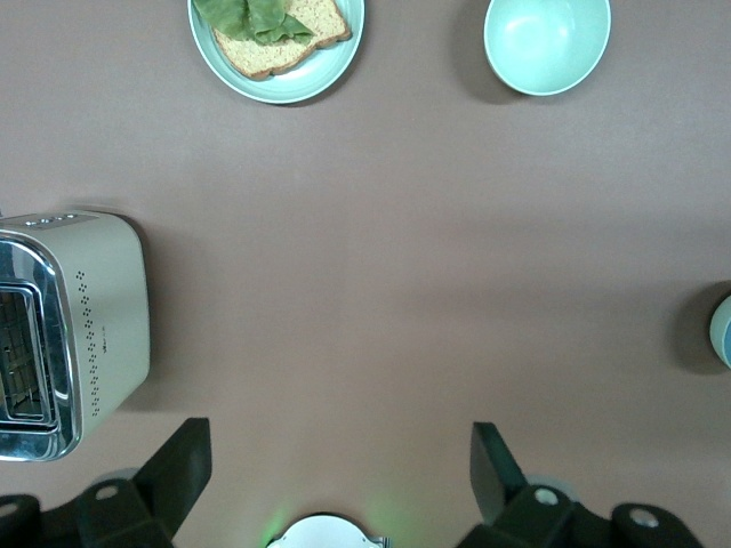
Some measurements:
Operator: Distance of the spot at (x=312, y=163) from the lens?
[a] 37.0 inches [b] 22.1 inches
Robot: b
Operator: Need depth of the spot at (x=671, y=361) from the camera.
[a] 24.8 inches [b] 74.0 inches [c] 14.3 inches [d] 42.8 inches
Robot: a
Operator: Looking at this photo, what's the depth of the spot at (x=679, y=320)?
[a] 24.2 inches [b] 51.3 inches [c] 231.0 inches [d] 108.8 inches
Robot: a
Operator: Find the distance between the spot at (x=69, y=35) and the camera.
[a] 4.5 inches [b] 9.7 inches [c] 20.6 inches
Robot: c
Operator: Tell me the distance from the camera to the spot at (x=376, y=459).
[a] 53.8 inches [b] 26.4 inches
Robot: b
